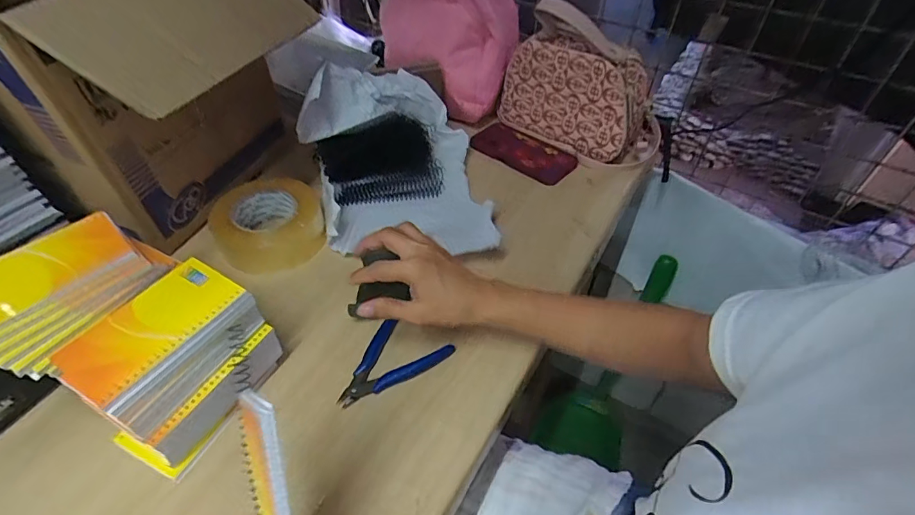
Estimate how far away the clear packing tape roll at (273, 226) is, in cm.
58.3
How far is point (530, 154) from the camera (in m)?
0.72
